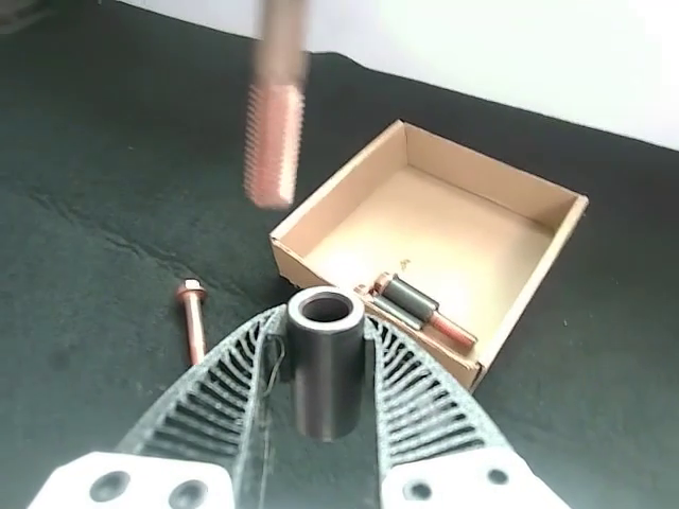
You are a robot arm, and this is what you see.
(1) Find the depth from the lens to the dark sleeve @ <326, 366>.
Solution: 11.8 cm.
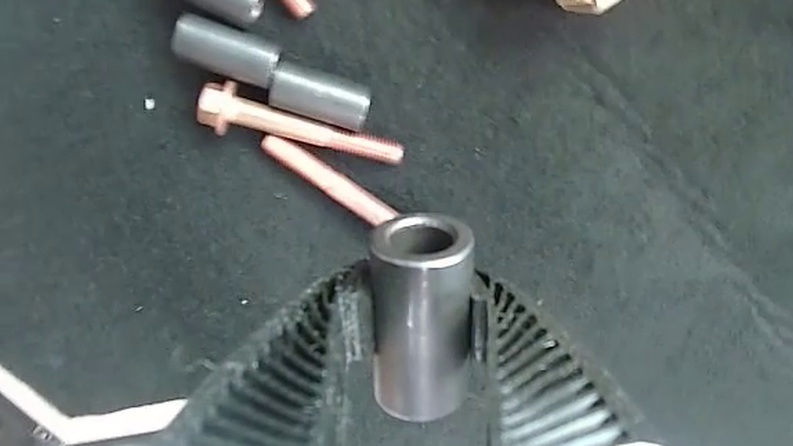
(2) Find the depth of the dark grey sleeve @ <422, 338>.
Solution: 11.9 cm.
